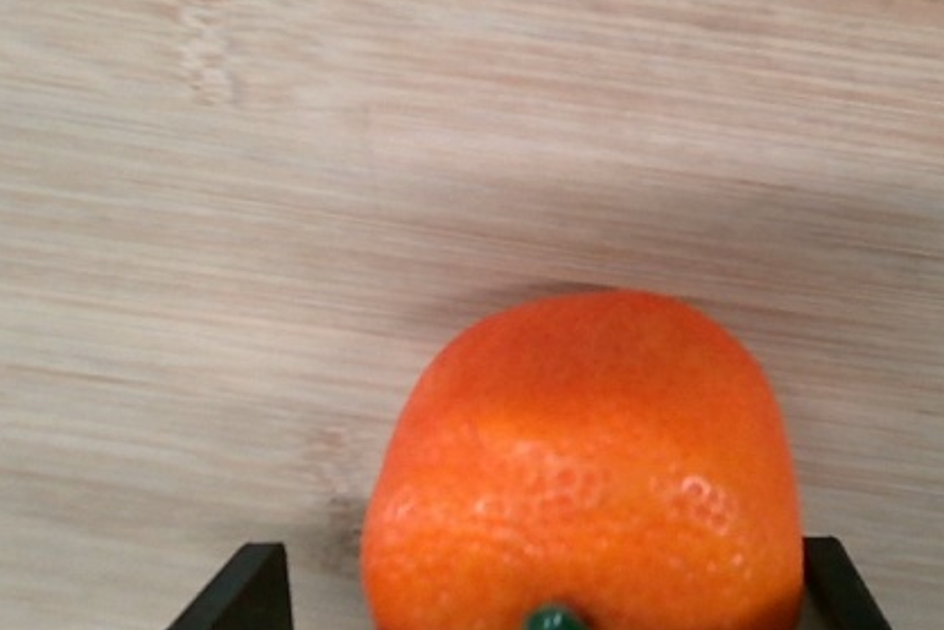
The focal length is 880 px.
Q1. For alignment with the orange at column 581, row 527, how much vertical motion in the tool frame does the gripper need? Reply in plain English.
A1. To line the gripper up with the orange at column 581, row 527 in its own frame, it must move 3.4 cm up.

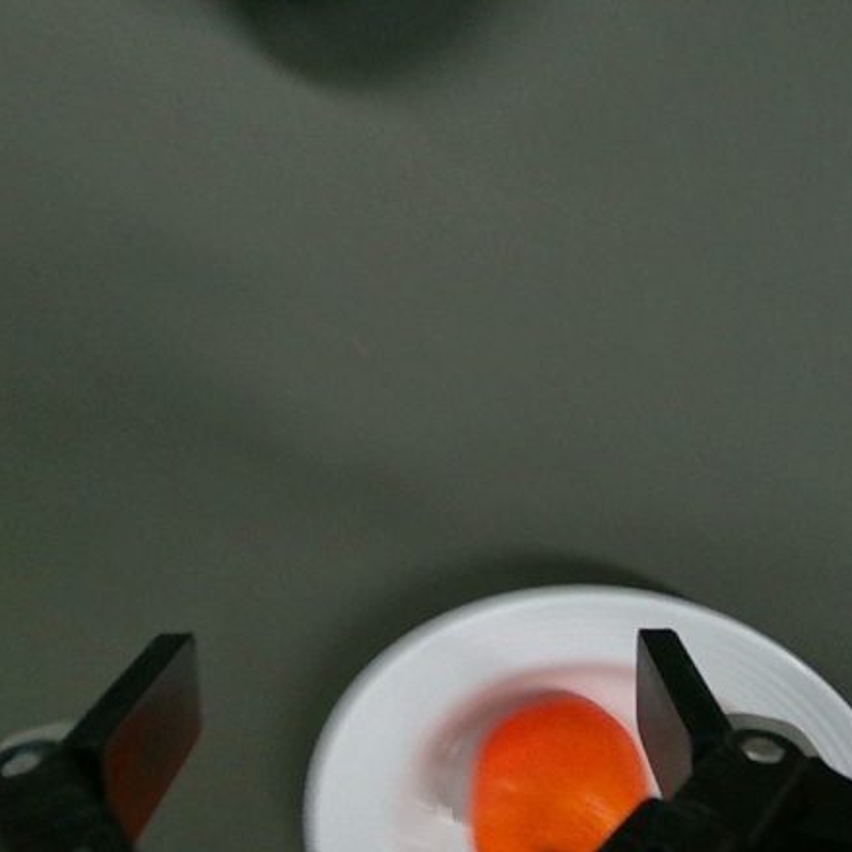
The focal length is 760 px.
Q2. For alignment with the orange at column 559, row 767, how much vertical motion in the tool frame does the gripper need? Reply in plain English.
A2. To line the gripper up with the orange at column 559, row 767 in its own frame, it must move 7.1 cm down.

